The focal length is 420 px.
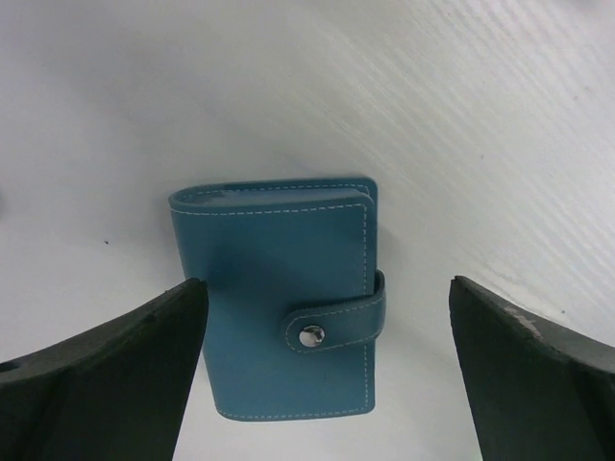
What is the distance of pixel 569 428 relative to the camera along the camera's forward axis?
0.231 ft

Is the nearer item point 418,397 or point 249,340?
point 249,340

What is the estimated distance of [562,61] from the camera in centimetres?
14.3

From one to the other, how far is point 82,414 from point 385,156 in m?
0.12

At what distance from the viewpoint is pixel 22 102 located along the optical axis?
0.482 feet

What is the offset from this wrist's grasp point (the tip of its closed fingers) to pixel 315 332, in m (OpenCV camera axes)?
(-0.004, 0.019, 0.007)

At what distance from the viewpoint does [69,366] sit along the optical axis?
0.08 metres

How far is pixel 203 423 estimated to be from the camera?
0.22 meters

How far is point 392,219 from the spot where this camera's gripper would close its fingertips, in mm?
42

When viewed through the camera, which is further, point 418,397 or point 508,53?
point 418,397

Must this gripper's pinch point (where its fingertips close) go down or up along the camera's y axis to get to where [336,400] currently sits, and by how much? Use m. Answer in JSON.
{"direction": "down", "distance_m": 0.055}

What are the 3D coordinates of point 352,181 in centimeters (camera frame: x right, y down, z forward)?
(1.7, -1.9, 16.0)

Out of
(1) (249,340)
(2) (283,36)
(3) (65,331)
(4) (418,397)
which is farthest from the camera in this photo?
(4) (418,397)

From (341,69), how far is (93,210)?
108 millimetres

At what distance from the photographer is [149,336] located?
0.342ft

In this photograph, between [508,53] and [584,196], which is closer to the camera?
[508,53]

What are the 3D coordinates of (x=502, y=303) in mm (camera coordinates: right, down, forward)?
(54, 20, 111)

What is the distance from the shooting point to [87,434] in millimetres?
79

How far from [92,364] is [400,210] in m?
0.12

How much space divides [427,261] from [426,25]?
0.09 metres

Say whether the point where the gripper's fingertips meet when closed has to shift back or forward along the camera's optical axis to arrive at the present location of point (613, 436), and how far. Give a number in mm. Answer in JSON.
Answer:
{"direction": "back", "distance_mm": 90}

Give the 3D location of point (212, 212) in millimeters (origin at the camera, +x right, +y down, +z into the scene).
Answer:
(-32, -6, 142)

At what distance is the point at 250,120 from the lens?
151mm

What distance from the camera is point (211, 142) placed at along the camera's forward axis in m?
0.15

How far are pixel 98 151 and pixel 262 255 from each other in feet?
0.23

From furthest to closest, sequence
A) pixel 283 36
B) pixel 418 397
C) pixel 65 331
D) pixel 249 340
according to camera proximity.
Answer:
pixel 418 397, pixel 65 331, pixel 249 340, pixel 283 36

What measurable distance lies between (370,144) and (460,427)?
0.564 ft
